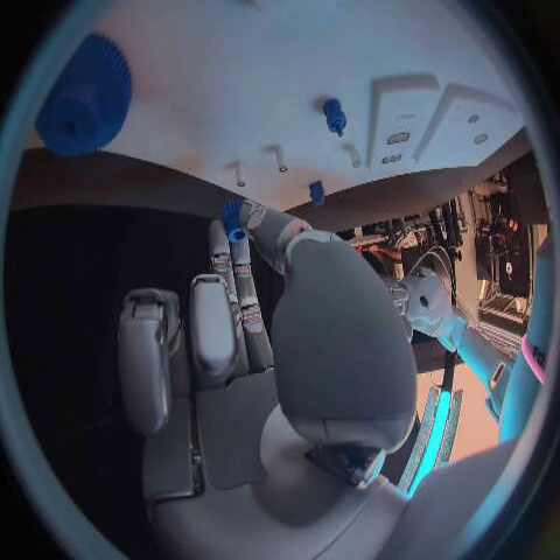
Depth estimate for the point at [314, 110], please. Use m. The point at [314, 110] sits 0.09 m from the camera.
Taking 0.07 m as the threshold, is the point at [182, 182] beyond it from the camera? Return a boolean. true
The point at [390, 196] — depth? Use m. The distance between the lens and the point at [390, 196] is 0.27 m.
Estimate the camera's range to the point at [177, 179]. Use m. The estimated depth of the point at [177, 179] from the camera is 0.13 m.
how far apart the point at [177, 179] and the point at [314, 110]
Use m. A straight line from the point at [177, 179] to the point at [314, 110] would be 0.14 m long.
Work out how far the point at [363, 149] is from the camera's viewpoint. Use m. In this image, the depth of the point at [363, 149] is roughly 0.13 m.
